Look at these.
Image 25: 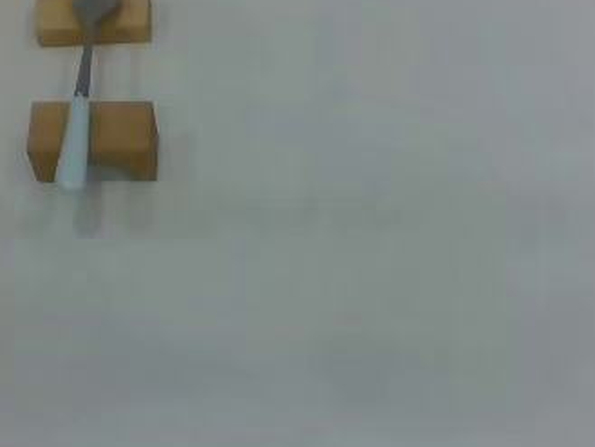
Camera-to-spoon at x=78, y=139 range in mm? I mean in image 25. 525 mm
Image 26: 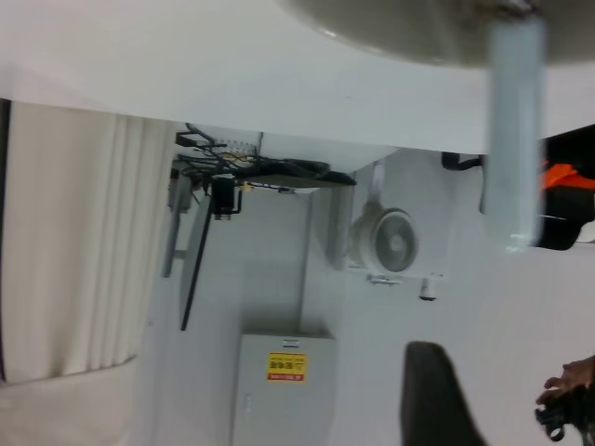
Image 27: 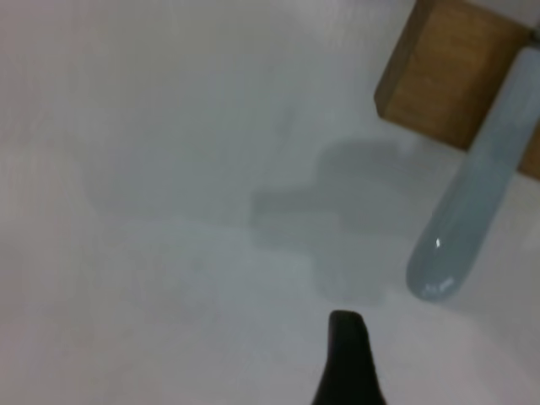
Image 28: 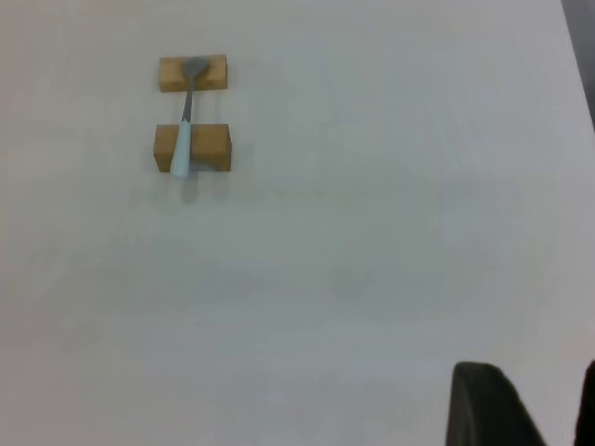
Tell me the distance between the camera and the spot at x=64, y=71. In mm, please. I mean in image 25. 594 mm
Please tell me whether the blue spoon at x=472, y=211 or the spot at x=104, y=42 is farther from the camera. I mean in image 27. The spot at x=104, y=42
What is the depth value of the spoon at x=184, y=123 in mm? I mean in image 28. 541 mm
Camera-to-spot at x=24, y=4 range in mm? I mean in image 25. 618 mm
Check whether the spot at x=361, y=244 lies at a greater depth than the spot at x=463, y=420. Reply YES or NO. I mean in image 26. YES
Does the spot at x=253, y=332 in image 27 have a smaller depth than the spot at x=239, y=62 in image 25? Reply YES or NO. YES
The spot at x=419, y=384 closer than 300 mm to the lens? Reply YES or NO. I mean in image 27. YES
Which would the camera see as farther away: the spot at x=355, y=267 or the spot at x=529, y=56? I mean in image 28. The spot at x=529, y=56
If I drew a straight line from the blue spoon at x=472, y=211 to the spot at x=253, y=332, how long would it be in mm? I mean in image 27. 105 mm
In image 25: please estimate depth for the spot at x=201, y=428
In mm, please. 489 mm
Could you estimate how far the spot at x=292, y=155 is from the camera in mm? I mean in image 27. 174 mm
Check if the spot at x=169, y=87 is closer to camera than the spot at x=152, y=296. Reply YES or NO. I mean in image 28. NO
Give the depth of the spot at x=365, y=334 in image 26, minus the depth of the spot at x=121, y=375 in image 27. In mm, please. 2238 mm
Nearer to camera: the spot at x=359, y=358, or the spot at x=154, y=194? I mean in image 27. The spot at x=359, y=358
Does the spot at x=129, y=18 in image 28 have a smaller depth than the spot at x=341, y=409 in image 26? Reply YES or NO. YES
